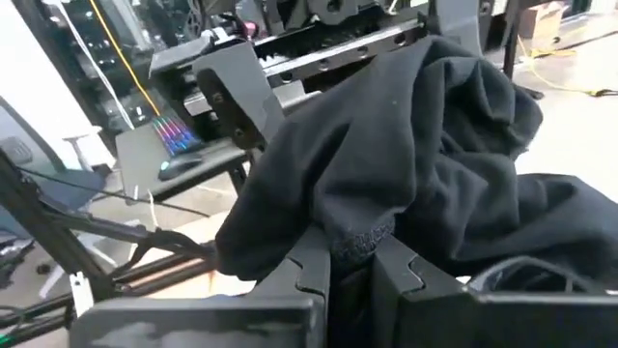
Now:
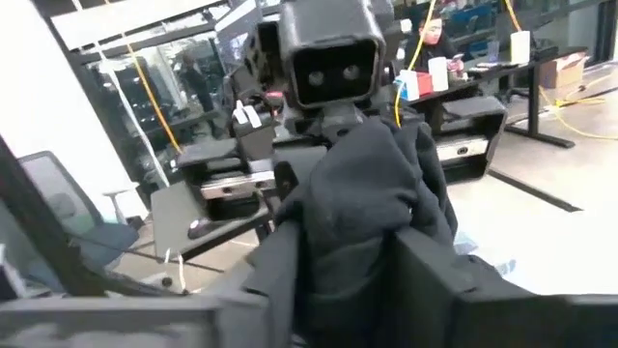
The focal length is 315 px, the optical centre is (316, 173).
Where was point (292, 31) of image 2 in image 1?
moved
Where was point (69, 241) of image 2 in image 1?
[22, 176]
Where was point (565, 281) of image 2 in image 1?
hidden
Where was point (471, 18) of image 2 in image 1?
out of view
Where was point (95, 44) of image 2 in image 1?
out of view
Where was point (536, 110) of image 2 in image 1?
[512, 60]
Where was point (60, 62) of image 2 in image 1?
out of view
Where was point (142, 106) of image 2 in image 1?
[99, 47]
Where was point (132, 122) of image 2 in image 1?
[89, 62]
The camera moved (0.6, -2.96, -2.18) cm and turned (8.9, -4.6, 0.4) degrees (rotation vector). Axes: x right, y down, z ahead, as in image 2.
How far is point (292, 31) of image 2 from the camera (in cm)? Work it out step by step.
Same point in image 1: it moved, so can't triangulate
Depth by eye ≈ 16.0 cm
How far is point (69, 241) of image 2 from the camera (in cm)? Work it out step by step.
Same point in image 1: (22, 176)
Lens distortion: small
With the camera's turn undone = (22, 176) rotated by (-8.9, 4.6, -0.4) degrees = (63, 225)
Disparity in y = 225 − 241 = -16 px
Pixels from centre = 225 − 173 = 52 px
Depth = (focal length × move down − pixels from centre × move ahead) ÷ disparity = (315 × (-2.96) − 52 × (-2.18)) ÷ (-16) = (-932.4 − (-113.36)) ÷ (-16) = -819.04 ÷ (-16) = 51.2 cm
